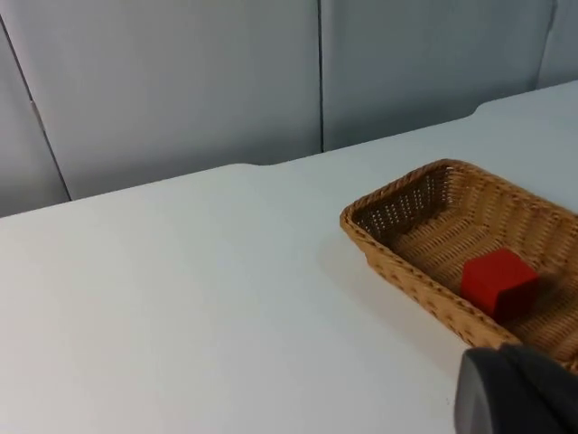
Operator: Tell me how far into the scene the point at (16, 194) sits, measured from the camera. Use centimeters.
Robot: About 81.5 centimeters
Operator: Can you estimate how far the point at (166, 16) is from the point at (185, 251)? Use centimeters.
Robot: About 30.7 centimeters
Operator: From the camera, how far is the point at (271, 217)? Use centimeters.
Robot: About 73.1 centimeters
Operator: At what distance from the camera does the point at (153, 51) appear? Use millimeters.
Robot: About 745 millimeters
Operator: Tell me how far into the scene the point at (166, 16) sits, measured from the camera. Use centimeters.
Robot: About 72.3 centimeters
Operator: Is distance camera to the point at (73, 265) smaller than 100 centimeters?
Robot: Yes
